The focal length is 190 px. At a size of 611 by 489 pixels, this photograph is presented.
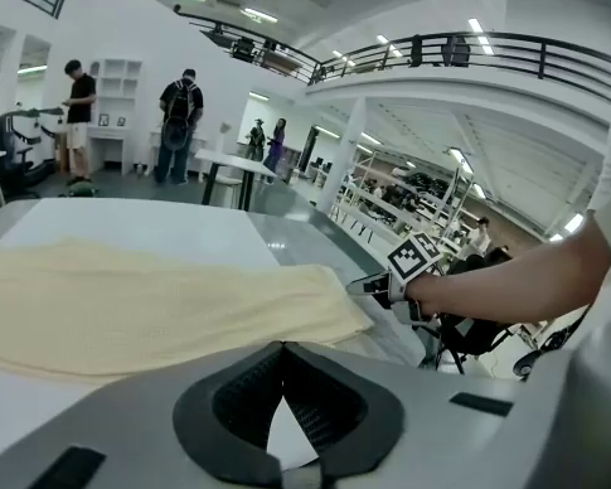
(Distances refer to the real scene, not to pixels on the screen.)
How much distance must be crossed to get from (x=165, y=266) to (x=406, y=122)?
525.3cm

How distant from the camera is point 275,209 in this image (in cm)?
327.8

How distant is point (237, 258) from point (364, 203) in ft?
12.899

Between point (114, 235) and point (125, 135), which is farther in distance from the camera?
point (125, 135)

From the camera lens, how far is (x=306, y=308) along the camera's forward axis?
0.372 metres

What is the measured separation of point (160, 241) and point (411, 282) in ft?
1.726

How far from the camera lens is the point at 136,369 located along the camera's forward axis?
0.502 ft

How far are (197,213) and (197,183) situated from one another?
3.014 m

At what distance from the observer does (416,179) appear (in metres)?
2.409

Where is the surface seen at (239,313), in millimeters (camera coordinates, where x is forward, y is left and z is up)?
(301, 110, -118)

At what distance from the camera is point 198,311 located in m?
0.267

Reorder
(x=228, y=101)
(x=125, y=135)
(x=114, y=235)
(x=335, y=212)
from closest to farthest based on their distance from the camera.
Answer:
(x=114, y=235) → (x=125, y=135) → (x=228, y=101) → (x=335, y=212)

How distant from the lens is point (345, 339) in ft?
1.124

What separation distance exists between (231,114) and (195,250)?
377.9 cm

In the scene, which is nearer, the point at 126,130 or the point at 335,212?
the point at 126,130

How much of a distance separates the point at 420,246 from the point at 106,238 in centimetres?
63.0

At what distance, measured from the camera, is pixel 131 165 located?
2.449m

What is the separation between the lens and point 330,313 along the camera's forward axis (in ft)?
1.260

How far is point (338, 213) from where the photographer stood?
433.9 centimetres

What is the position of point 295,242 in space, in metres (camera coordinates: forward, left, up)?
(0.608, 0.032, 0.006)

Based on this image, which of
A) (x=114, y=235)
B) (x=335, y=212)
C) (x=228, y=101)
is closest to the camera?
(x=114, y=235)

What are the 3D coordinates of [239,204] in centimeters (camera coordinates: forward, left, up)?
(212.3, 76.0, 47.1)

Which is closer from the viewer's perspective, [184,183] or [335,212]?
[184,183]
